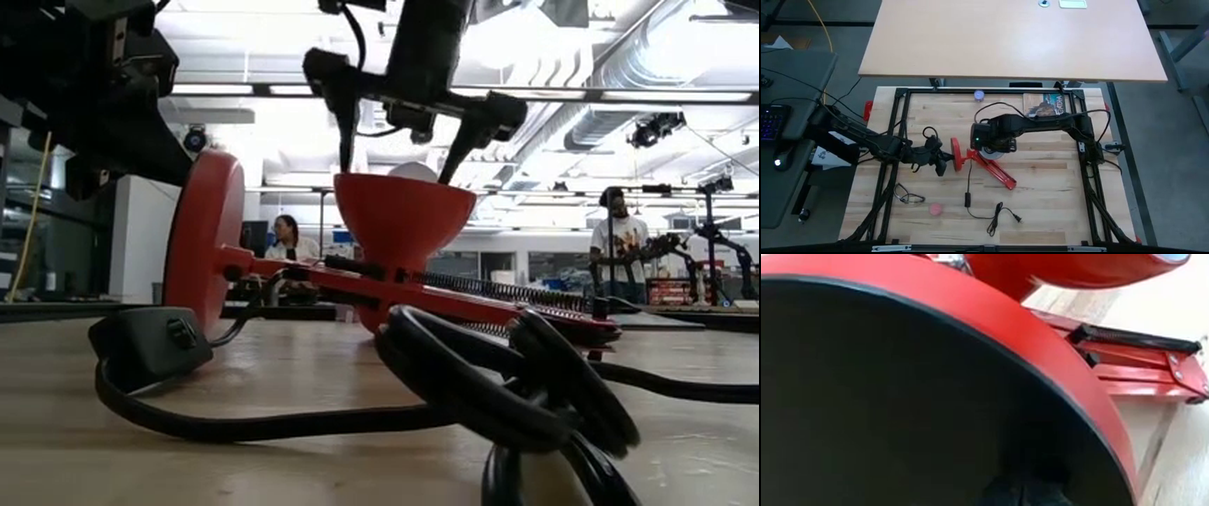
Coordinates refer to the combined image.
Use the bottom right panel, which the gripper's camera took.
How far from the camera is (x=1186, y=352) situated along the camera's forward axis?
1.153 ft

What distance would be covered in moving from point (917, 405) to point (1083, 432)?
1.52 inches

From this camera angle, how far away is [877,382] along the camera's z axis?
10.4cm

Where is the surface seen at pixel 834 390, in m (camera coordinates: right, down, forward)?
(-0.037, 0.003, 0.109)

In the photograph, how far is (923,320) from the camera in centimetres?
9.1

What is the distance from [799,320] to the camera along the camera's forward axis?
0.098 m

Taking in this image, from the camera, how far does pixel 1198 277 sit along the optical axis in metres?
0.477

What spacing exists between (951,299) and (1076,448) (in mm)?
43

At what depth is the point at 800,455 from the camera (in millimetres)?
126

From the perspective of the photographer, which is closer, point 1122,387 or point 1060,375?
point 1060,375

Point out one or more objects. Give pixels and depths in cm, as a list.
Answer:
- base disc (1088, 464): 10.2 cm

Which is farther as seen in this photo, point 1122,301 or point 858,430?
point 1122,301

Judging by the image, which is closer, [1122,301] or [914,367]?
[914,367]

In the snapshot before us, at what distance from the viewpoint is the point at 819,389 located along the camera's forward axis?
109 millimetres

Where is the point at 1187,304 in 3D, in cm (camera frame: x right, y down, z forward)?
(19.4, -7.1, 43.9)

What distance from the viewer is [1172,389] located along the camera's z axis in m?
0.325

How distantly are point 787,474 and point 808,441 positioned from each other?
0.064ft
